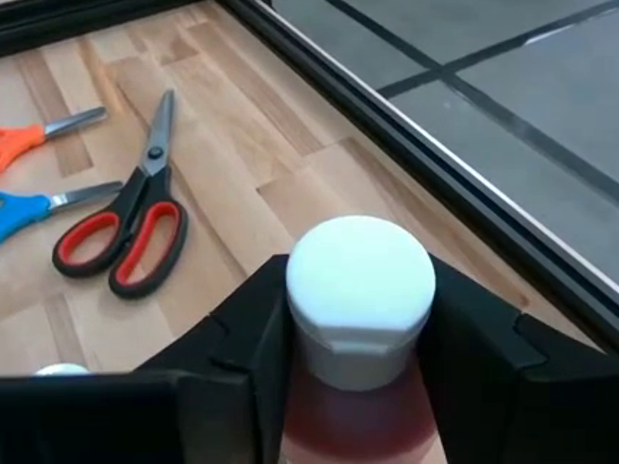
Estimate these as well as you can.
- How wide is the white cap at x=360, y=288 from the gripper's point of view (inches)?
- 1.0 inches.
- how far away is the shoulder at x=356, y=392 from the camera in this shot
Give it in inches.
- 3.7 inches.
- Tell me the distance from the camera to the white cap at x=360, y=288. Give it in inches.
- 3.4 inches.
